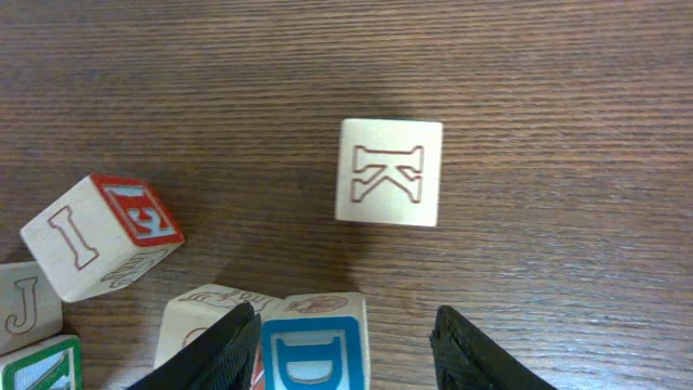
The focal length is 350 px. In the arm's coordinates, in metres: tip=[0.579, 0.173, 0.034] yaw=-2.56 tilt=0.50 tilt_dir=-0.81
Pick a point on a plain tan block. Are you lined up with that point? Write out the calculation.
Plain tan block: pixel (29, 301)
Where the gripper would land: (345, 316)
Offset right in the image: about -0.121 m
Offset up in the image: about -0.004 m
Image right, in the arm's axes = (cos(yaw), sin(yaw)) = (cos(-2.56), sin(-2.56)) = (-0.836, -0.549)
Image up, in the arm's axes = (-sin(yaw), cos(yaw)) = (0.549, -0.836)
Move = offset right * image right + offset up * image up = -0.121 * (-0.836, -0.549) + (-0.004) * (0.549, -0.836) = (0.099, 0.070) m
Goal = tip + move = (0.579, 0.173) + (0.099, 0.070) = (0.678, 0.243) m
Distance to move = sqrt(0.099^2 + 0.070^2) = 0.121 m
Lined up (within 0.02 m)? 0.121 >= 0.02, so no
